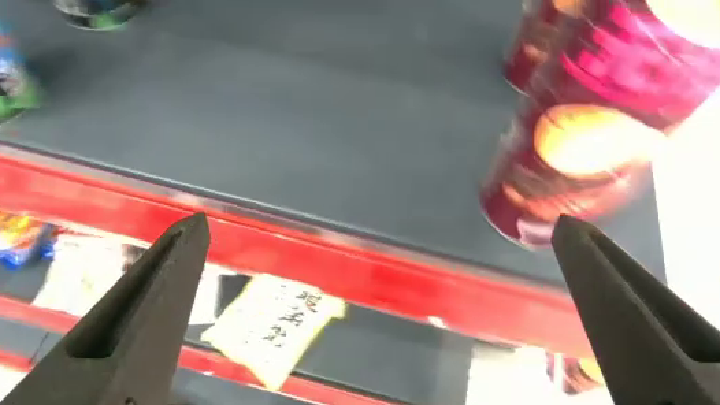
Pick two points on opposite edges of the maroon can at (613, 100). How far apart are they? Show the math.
Physical size ≈ 5.6 cm
Endpoints: (556, 52), (664, 143)
Apparent size = √((664 − 556)² + (143 − 52)²) = 141 px
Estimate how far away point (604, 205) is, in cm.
21.9
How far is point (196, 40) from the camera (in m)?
0.335
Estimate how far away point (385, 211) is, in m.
0.260
